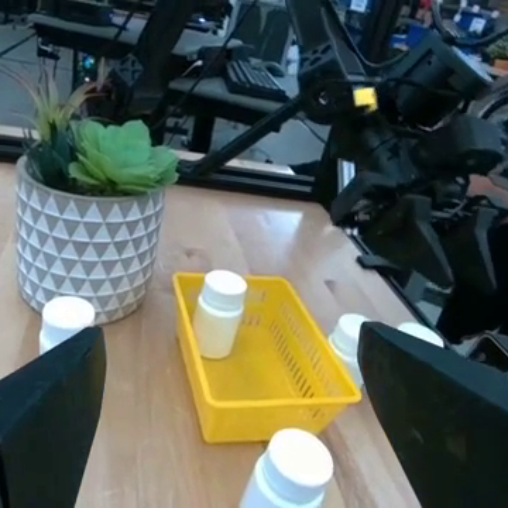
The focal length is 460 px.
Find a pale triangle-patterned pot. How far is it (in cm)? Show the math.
Location: (88, 234)
Edge pixels: (17, 232), (153, 261)
Apparent span = √((153 − 17)² + (261 − 232)²) = 139 px
True span ≈ 12.2 cm
Distance = focal length × true span / apparent span = 460 × 12.2 / 139 = 40.4 cm
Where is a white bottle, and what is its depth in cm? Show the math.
Location: (222, 297)
Edge pixels: (207, 358), (229, 272)
Apparent span = √((229 − 207)² + (358 − 272)²) = 89 px
True span ≈ 8.0 cm
Distance = focal length × true span / apparent span = 460 × 8.0 / 89 = 41.3 cm
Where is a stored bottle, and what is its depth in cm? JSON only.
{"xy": [68, 312], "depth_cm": 32.0}
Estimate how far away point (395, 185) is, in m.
0.376
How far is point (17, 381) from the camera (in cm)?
7.6
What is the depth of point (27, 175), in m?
0.370
